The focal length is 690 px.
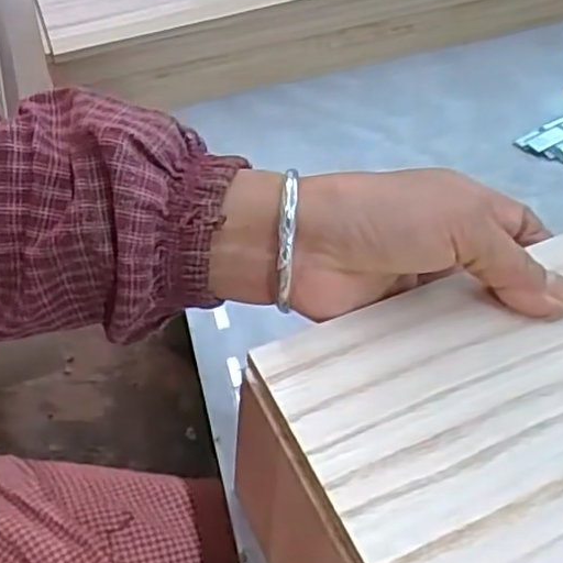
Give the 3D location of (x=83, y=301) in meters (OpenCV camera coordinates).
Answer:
(-0.090, 0.009, 0.308)

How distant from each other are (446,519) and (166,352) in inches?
38.83

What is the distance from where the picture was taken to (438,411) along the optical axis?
265 millimetres

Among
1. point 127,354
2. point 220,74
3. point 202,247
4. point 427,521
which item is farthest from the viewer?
point 127,354

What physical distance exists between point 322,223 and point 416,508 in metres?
0.099

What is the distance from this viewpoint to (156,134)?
27.3 cm

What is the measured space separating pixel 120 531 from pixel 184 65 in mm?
327

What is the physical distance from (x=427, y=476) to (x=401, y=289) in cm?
7.9

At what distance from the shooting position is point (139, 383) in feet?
3.890

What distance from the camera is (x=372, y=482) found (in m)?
0.248

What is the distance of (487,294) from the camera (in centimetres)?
30.0

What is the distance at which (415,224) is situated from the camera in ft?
0.873

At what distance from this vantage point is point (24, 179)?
0.888ft

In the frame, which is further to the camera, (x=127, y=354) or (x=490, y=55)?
(x=127, y=354)

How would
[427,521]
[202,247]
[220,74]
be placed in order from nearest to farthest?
[427,521] → [202,247] → [220,74]

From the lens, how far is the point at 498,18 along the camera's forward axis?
1.977ft

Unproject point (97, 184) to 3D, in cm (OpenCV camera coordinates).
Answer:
(-7.5, -3.9, 27.1)

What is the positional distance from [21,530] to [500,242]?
12.18 inches

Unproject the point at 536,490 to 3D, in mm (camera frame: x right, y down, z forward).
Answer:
(77, 63, 251)

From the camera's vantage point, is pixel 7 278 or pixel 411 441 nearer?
pixel 411 441

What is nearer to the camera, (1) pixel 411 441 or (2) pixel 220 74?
(1) pixel 411 441

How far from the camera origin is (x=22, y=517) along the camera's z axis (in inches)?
16.31

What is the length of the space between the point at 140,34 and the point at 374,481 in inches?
14.02
